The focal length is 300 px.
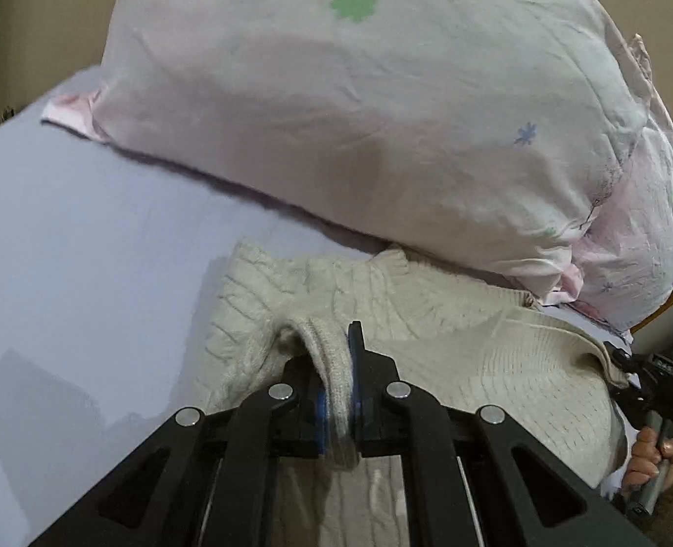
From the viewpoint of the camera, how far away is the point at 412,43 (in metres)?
0.130

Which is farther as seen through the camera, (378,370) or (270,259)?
(270,259)

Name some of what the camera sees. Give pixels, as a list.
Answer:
- lavender bed sheet (72, 256)
- beige cable-knit sweater (464, 344)

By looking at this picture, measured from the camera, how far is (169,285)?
0.147 meters

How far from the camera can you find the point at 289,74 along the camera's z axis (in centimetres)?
13.8

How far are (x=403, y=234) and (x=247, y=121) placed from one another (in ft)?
0.455

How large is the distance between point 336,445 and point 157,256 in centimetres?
13.9

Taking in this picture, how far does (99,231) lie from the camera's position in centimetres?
13.9

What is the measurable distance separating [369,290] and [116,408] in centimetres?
17.2

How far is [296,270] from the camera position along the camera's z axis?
0.190 meters

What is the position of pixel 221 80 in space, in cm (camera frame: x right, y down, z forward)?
(-6.6, -10.9, 13.7)

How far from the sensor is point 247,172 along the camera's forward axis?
185 millimetres

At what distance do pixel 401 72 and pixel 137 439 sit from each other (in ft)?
0.757

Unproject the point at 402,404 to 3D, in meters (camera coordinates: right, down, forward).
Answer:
(0.018, 0.035, 0.073)

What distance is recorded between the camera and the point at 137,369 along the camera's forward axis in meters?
0.116

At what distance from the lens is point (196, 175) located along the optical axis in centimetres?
19.5

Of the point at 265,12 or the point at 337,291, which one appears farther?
the point at 337,291

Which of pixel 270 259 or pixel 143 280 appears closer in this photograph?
pixel 143 280
